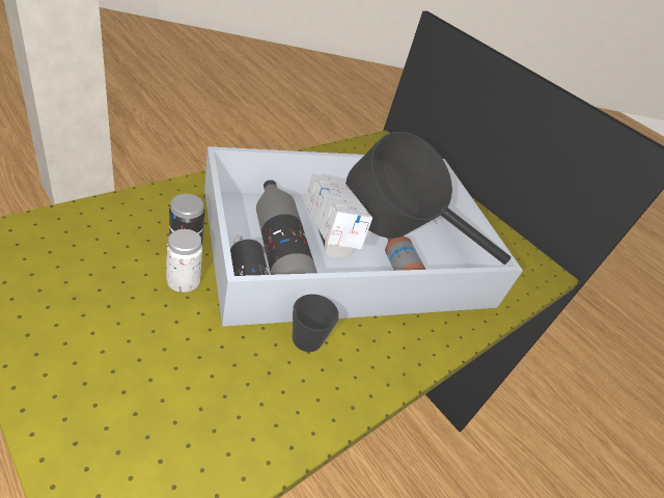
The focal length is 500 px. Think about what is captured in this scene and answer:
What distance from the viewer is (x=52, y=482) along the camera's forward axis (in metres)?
0.66

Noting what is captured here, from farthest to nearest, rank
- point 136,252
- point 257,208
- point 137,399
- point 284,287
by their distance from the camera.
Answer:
point 257,208 → point 136,252 → point 284,287 → point 137,399

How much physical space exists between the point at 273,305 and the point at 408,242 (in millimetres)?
357

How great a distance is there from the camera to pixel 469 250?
1172 mm

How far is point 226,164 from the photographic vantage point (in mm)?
1118

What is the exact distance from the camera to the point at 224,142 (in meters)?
2.74

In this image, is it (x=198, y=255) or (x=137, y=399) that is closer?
(x=137, y=399)

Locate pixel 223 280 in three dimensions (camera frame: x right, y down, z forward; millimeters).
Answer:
(-190, 55, 868)

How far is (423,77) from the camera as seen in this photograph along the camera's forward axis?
1.42 meters

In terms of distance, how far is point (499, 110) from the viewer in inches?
49.92

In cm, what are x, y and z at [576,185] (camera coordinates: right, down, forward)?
(57.9, -15.1, 117.4)

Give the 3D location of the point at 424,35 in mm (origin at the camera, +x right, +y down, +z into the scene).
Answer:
(257, -591, 1373)

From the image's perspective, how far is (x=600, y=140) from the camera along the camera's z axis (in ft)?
3.62

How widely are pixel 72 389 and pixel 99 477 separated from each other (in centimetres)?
14.8

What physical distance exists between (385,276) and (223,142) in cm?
205.2

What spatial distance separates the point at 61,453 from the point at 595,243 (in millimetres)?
1155

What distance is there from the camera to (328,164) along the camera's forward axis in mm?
1190

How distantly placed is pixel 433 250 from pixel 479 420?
0.92m

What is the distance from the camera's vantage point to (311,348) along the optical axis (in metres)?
0.89

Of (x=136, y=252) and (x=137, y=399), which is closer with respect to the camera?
(x=137, y=399)

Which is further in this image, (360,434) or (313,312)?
(313,312)

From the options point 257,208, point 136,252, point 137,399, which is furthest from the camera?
point 257,208

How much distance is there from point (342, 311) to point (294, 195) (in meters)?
0.38
